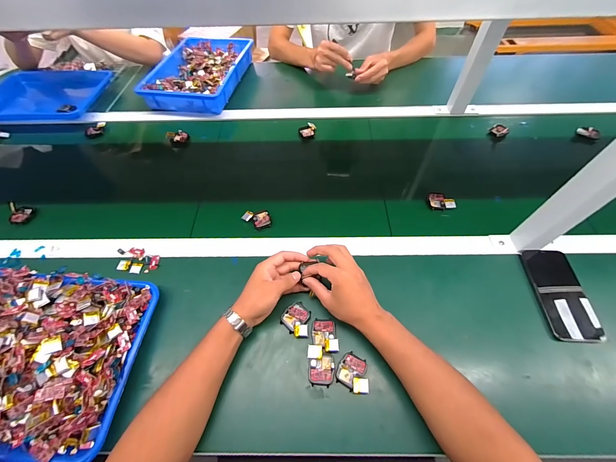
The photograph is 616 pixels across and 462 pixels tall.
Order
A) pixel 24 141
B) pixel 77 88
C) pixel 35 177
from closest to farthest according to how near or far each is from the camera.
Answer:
pixel 24 141
pixel 77 88
pixel 35 177

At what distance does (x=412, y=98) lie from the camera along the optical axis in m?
0.985

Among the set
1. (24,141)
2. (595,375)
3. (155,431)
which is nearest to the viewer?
(155,431)

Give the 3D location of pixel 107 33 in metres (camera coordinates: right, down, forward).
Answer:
(-0.561, -0.553, 0.758)

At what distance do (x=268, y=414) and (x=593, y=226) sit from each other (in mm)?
1677

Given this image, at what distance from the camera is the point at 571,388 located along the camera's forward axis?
39.1 centimetres

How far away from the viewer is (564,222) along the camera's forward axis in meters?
0.424

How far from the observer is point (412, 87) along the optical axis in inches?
38.14

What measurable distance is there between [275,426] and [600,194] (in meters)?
0.547

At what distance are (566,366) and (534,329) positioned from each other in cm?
5.8

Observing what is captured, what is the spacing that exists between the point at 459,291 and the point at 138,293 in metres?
0.549

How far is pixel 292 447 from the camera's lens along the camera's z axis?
1.202ft

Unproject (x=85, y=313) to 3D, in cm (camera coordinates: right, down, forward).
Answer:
(-34.3, 12.7, 41.8)

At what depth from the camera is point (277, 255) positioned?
44.5 centimetres

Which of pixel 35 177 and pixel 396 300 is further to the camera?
pixel 35 177

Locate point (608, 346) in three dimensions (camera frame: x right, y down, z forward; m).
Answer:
(0.458, 0.177, 0.413)

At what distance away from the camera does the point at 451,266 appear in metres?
0.497

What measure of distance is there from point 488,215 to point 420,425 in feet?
1.385

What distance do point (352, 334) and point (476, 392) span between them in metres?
0.173

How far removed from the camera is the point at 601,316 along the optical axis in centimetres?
42.2

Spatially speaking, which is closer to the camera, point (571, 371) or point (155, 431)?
point (155, 431)

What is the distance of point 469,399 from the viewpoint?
332 millimetres

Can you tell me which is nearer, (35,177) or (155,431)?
(155,431)
